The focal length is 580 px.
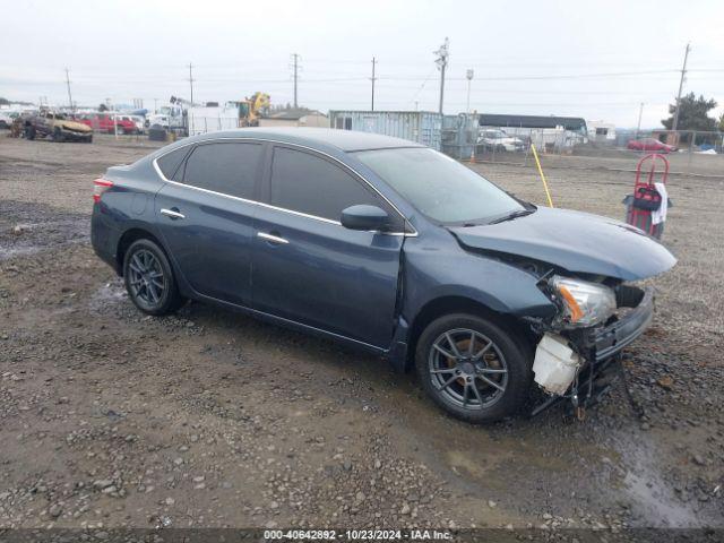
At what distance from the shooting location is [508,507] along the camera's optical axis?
285cm

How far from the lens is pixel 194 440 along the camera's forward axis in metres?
3.30

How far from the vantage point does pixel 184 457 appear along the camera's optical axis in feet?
10.3

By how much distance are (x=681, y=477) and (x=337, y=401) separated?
2007mm

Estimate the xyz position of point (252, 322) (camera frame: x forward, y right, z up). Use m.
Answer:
(5.05, -0.95, -0.45)

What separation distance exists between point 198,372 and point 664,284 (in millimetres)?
5196

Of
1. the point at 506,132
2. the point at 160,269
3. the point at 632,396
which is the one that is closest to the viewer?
the point at 632,396

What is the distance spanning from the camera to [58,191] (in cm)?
1287

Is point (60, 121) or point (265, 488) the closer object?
point (265, 488)

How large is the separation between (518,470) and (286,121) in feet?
168

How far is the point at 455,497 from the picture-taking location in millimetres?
2912

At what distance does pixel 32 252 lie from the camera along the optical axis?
7223mm

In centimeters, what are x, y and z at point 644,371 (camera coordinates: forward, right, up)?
(425, 206, -73)

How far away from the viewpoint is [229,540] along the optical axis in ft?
8.47

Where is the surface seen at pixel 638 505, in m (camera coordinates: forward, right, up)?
(2.90, 1.38, -1.16)

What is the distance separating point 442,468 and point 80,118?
187 ft

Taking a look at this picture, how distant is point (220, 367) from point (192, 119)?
1727 inches

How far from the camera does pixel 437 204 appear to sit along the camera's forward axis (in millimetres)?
3885

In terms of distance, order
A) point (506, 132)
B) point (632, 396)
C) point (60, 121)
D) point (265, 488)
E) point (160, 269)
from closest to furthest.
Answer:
point (265, 488), point (632, 396), point (160, 269), point (60, 121), point (506, 132)

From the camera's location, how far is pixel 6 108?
59.1 metres

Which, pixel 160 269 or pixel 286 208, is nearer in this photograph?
pixel 286 208

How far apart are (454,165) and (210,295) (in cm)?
220

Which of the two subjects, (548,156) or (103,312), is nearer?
(103,312)
